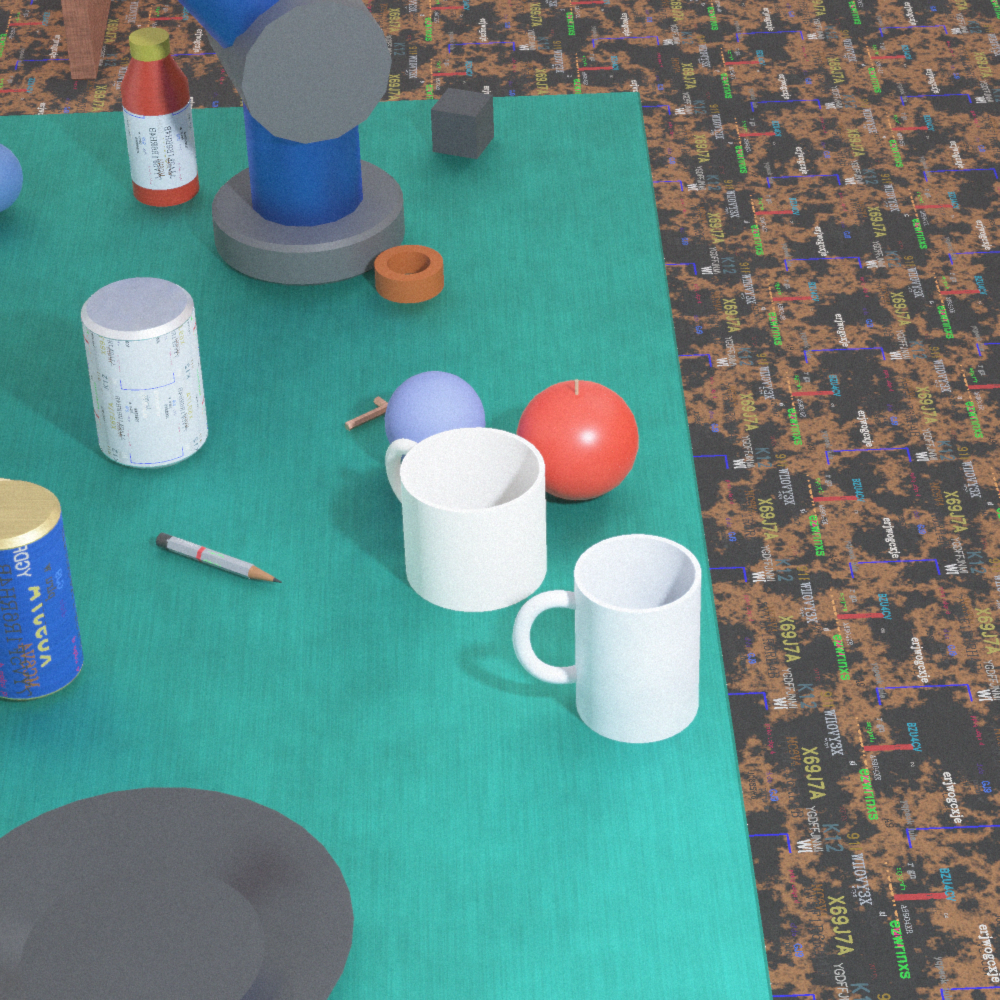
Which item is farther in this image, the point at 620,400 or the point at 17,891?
the point at 620,400

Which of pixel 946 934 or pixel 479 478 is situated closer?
pixel 479 478

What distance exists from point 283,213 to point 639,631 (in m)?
0.59

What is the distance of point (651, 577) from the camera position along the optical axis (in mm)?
1617

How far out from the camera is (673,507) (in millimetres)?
1787

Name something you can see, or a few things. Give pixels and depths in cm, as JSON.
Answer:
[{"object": "mug", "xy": [471, 540], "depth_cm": 167.3}]

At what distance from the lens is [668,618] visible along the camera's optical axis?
1553mm

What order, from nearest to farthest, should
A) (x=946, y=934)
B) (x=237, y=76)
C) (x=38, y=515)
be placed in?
(x=38, y=515)
(x=237, y=76)
(x=946, y=934)

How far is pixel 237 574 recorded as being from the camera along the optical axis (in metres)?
1.74

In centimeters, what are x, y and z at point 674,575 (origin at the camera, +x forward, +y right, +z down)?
(160.7, 10.2, 4.4)

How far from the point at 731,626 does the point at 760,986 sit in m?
1.60

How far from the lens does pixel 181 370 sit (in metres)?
1.80

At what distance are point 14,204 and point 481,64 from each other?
6.790 feet

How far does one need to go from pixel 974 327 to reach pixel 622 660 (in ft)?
6.68

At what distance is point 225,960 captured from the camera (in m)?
1.47

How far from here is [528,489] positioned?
1.74 metres

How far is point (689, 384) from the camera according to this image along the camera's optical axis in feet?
11.22

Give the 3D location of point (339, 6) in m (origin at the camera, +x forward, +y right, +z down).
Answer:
(1.903, -0.111, -0.343)
